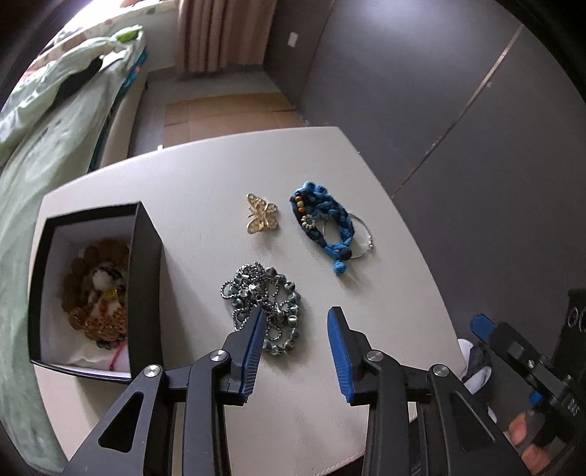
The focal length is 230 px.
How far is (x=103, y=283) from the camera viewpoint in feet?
0.437

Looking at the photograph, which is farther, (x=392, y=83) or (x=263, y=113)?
(x=263, y=113)

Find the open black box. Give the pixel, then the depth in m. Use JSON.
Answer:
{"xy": [147, 256], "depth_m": 0.135}

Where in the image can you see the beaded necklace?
[264, 304]

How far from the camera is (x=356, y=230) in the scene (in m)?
0.219

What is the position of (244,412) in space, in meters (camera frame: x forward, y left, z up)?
(0.133, 0.037, -0.116)

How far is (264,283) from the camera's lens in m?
0.171

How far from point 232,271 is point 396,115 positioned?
2.136 ft

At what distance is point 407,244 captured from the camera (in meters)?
0.225

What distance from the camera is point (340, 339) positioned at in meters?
0.090

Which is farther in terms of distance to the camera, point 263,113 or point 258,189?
point 263,113

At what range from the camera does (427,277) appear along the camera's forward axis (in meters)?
0.213

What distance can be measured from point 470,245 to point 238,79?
1543 mm

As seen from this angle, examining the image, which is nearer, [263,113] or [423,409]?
[423,409]

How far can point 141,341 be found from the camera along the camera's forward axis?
0.344ft

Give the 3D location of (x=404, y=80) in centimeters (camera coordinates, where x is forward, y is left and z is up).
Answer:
(43.9, -31.1, 49.4)

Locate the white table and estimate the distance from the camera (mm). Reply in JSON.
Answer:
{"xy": [205, 176], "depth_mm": 209}

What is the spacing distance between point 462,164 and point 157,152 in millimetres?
602

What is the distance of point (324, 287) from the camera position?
18.9 cm

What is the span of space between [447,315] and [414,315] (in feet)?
0.163
